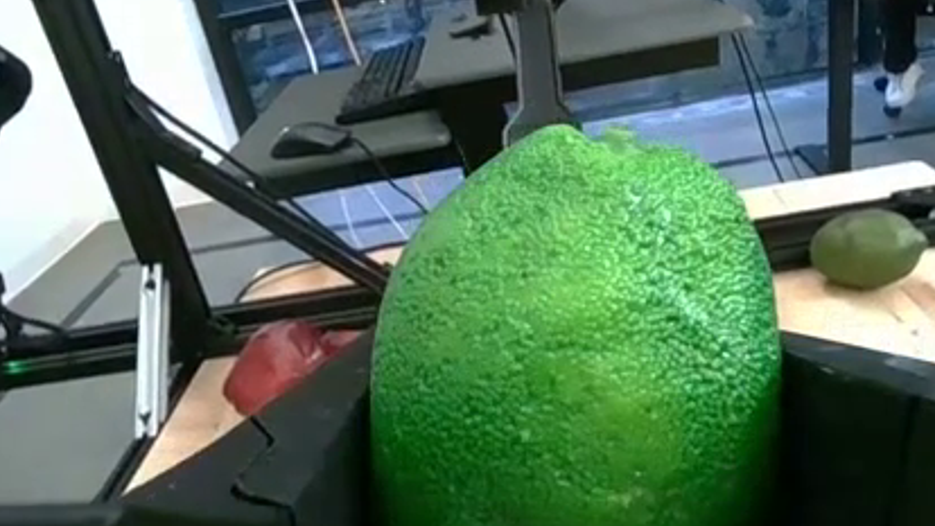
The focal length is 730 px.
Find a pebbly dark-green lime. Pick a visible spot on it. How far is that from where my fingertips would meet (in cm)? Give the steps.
Where the fingertips would meet: at (549, 349), depth: about 10.9 cm
Pebbly dark-green lime: at (579, 380), depth: about 7.1 cm
Forward = object depth - fingertip depth = 7.1 - 10.9 = -3.8 cm
Right of the fingertips: about -0.1 cm
Down from the fingertips: about -0.3 cm
Straight-line distance = sqrt(forward^2 + right^2 + down^2) = sqrt((-3.8)^2 + (-0.1)^2 + (-0.3)^2) = 3.8 cm
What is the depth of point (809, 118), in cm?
310.2
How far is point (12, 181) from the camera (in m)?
2.904
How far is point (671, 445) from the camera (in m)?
0.071
